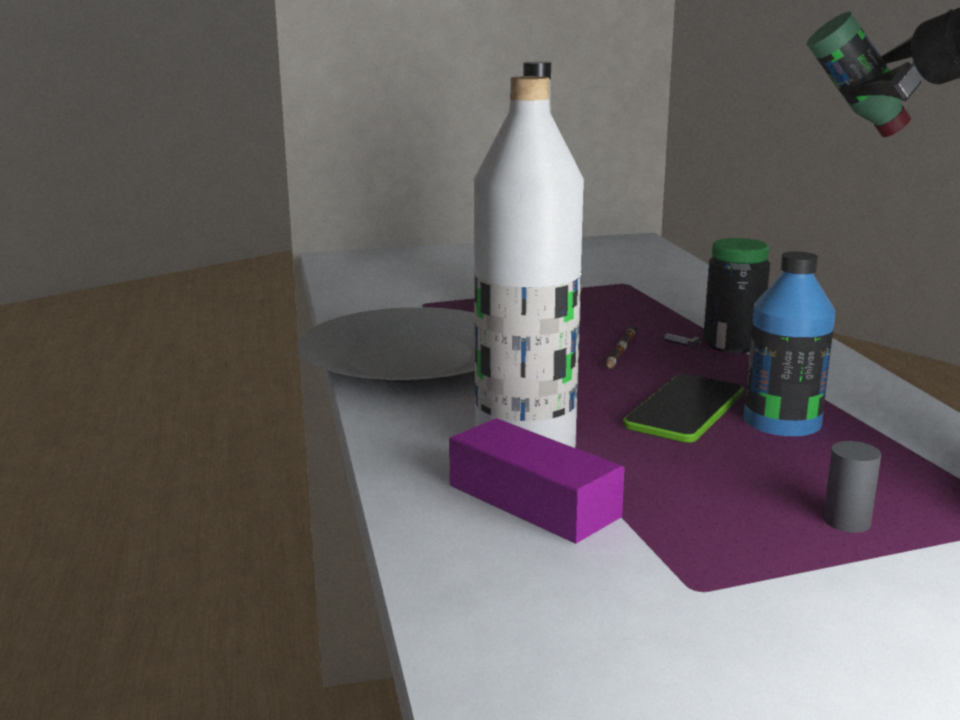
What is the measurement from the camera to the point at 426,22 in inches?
57.77

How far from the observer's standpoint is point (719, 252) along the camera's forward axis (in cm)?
108.7

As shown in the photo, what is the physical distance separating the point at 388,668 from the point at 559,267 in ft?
3.998

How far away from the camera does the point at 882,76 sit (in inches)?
34.93

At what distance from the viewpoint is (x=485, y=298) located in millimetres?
826

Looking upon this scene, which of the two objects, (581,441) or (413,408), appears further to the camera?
(413,408)

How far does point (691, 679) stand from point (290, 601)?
1583 millimetres

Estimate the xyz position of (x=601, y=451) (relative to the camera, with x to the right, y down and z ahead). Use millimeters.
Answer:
(105, 79, 882)

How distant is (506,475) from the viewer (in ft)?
2.525

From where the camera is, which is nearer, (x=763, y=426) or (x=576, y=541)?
(x=576, y=541)

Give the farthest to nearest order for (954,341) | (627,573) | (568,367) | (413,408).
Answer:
(954,341)
(413,408)
(568,367)
(627,573)

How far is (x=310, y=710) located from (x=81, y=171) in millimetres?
2967

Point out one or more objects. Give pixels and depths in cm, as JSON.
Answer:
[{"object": "bottle", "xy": [790, 351], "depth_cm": 88.4}, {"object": "cylinder", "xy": [851, 486], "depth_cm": 73.9}]

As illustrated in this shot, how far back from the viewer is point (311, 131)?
58.40 inches

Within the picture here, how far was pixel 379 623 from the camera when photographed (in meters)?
1.792

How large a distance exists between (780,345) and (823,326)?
0.039 m

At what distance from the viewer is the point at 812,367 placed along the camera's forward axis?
88.9 cm

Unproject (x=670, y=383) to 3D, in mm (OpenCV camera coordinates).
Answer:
(188, 23, 1009)
